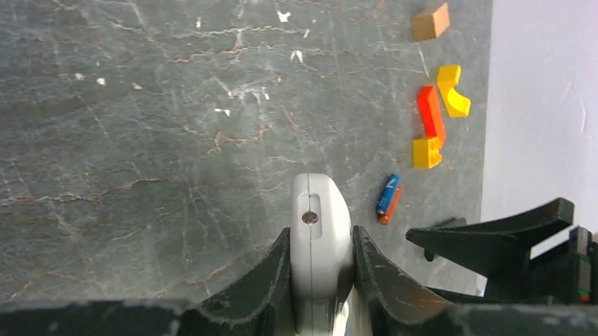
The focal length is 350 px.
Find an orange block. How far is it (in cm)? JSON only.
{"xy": [427, 98], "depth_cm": 39.0}
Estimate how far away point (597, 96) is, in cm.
63.2
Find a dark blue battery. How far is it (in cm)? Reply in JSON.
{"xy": [393, 180], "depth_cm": 34.2}
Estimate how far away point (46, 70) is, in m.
0.121
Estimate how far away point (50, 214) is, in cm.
12.5
